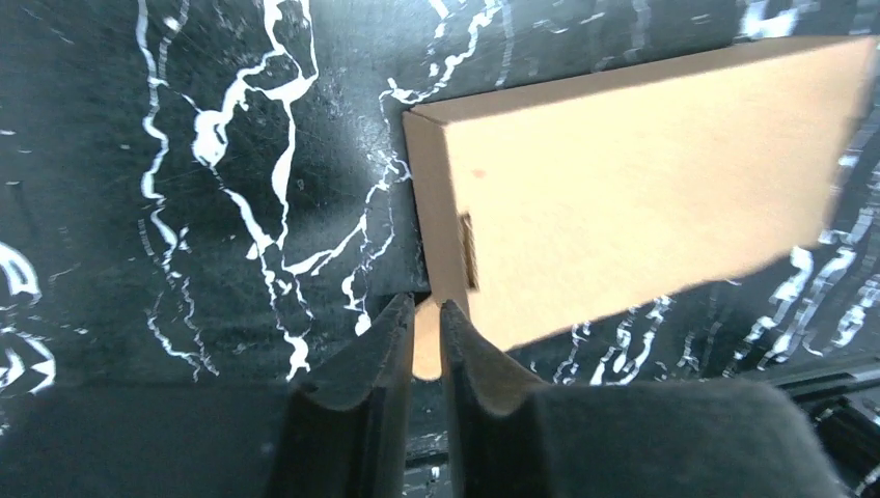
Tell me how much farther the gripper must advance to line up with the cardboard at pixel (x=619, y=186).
1.7 inches.
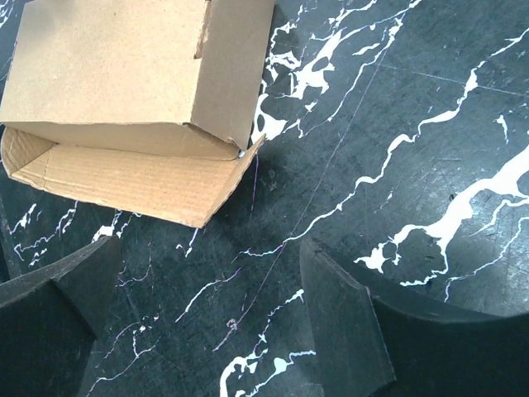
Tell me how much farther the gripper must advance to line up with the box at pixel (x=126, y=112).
2.8 inches.
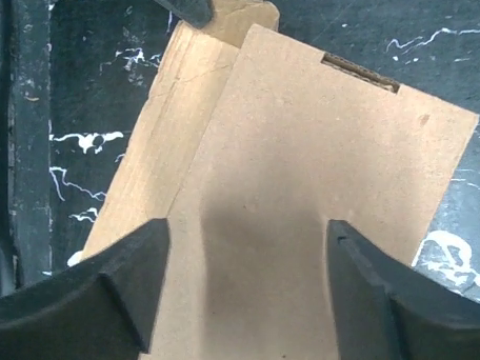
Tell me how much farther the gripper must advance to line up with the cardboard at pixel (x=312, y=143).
1.4 inches.
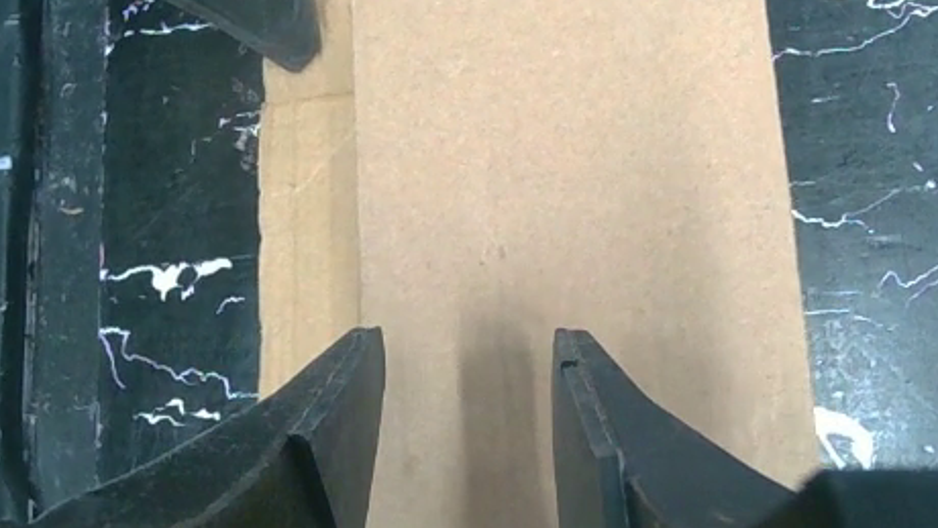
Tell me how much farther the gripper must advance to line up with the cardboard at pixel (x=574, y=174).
1.8 inches.
